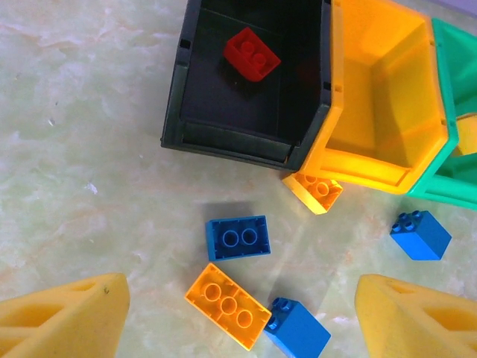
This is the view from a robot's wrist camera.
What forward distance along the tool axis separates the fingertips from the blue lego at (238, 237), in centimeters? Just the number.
11.6

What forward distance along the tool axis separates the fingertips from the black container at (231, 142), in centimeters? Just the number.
15.1

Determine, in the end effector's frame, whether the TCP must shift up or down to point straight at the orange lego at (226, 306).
down

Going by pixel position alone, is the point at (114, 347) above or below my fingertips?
below

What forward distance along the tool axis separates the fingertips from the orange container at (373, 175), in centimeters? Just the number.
17.5

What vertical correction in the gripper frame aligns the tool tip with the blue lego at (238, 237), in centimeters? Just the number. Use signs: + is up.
-8.6

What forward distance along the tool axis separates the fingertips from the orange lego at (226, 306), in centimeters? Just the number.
7.8

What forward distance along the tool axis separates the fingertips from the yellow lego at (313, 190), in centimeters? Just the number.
16.4

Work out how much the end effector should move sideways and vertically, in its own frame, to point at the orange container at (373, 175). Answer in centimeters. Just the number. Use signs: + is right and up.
12.2, -5.9

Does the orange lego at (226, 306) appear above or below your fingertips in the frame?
below

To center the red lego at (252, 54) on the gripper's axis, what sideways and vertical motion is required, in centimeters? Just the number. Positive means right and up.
0.8, 3.9

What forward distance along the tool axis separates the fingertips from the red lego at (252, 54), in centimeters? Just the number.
24.3

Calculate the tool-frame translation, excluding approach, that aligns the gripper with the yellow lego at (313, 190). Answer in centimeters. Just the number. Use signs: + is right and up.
6.5, -6.9

